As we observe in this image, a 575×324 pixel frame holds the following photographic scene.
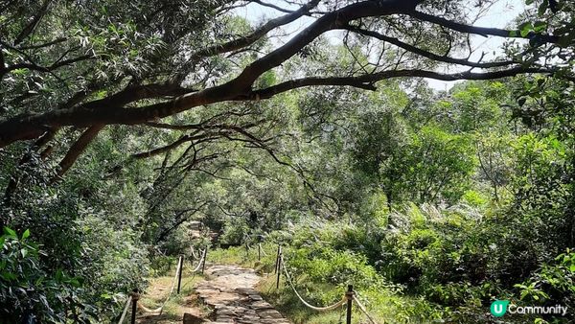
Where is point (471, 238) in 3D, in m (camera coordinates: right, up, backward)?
(2.85, -1.18, -6.70)

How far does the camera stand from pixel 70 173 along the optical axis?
7457 millimetres

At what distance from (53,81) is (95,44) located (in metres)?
3.32

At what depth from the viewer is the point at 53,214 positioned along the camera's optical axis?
5156mm

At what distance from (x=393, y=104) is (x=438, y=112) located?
17.4ft

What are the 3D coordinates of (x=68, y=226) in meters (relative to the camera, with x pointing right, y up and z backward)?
(-2.53, -0.75, -4.99)

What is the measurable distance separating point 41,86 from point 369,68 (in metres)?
4.84

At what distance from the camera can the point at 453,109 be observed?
16375 millimetres

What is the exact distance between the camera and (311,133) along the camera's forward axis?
9320 mm

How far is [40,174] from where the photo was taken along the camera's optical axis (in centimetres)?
526

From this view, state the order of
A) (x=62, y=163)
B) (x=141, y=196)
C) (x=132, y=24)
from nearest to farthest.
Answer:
(x=132, y=24)
(x=62, y=163)
(x=141, y=196)

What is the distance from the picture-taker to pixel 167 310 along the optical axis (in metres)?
9.09

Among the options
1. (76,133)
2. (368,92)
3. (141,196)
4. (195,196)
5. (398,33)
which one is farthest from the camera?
(195,196)

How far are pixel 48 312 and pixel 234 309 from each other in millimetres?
6406

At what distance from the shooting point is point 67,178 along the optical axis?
7035 mm

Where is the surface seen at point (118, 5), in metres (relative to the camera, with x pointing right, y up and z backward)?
(-1.72, 1.59, -4.41)

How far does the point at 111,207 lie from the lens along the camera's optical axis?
30.8 feet

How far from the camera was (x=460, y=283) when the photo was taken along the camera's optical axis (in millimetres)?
6246

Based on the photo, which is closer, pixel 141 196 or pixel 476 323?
pixel 476 323

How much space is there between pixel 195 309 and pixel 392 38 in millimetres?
7011

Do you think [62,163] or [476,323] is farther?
[62,163]

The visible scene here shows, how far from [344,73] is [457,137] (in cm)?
720

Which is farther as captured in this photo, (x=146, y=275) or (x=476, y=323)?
(x=146, y=275)
